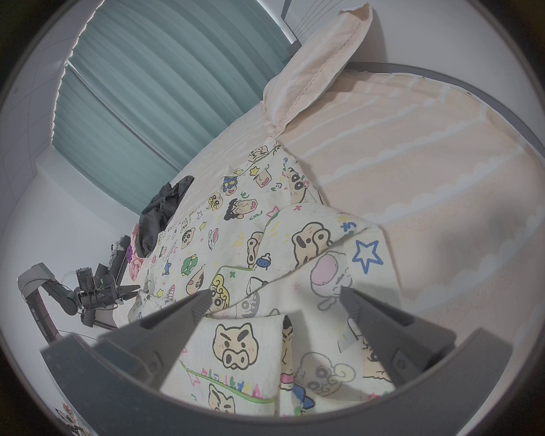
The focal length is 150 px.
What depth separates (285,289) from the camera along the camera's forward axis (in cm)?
12.7

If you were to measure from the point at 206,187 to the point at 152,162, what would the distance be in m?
1.77

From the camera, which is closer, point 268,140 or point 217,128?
point 268,140

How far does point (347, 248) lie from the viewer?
112 mm

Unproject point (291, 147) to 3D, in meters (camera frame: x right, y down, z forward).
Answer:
(0.037, -0.137, 0.266)

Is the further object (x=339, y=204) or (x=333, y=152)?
(x=333, y=152)

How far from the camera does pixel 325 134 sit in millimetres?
228

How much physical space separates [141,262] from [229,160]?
622 mm

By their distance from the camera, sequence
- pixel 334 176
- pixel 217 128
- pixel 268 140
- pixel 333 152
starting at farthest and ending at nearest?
pixel 217 128
pixel 268 140
pixel 333 152
pixel 334 176

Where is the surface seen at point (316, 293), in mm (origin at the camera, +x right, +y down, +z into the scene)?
(36, 62, 109)

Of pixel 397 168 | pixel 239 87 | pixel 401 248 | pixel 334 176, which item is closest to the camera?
pixel 401 248

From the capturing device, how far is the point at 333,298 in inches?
3.95

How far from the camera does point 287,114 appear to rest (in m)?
0.32

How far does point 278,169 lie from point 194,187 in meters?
0.47

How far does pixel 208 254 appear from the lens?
0.751 ft

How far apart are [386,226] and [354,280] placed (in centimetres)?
5.6

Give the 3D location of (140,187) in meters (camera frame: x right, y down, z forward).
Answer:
(-1.935, -0.454, 1.688)

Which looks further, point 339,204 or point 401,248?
point 339,204

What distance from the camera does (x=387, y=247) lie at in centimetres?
10.1

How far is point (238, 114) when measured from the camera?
122.3 centimetres

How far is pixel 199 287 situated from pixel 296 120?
15.78 inches

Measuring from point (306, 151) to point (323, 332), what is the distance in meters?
0.24

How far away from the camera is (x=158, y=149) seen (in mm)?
1356
